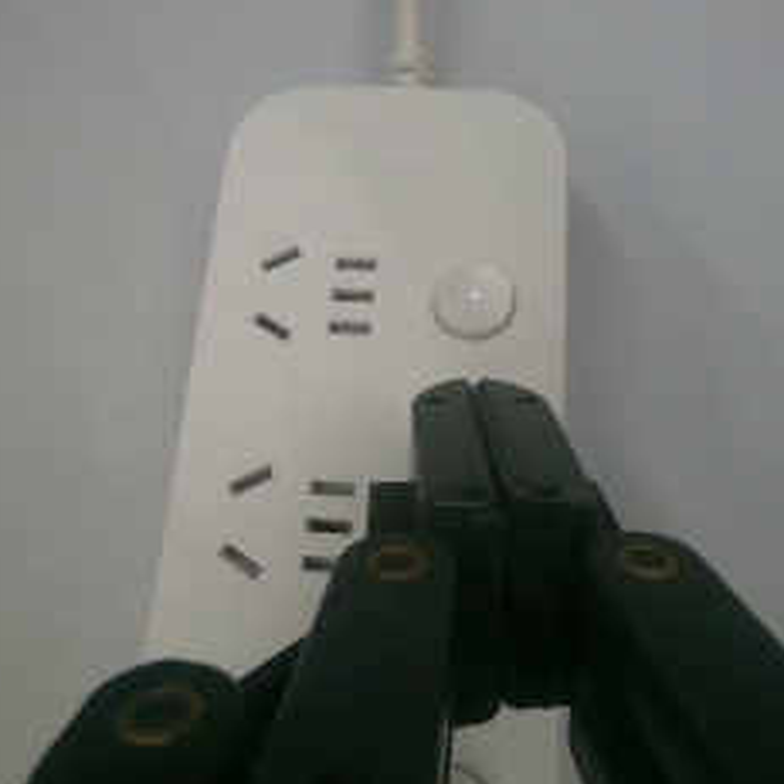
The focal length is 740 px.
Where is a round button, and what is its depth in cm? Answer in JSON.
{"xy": [470, 286], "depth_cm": 13.4}
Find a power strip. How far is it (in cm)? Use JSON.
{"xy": [392, 256], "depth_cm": 13.8}
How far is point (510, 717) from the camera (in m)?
0.106
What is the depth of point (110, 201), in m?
0.182
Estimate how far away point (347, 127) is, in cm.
14.7
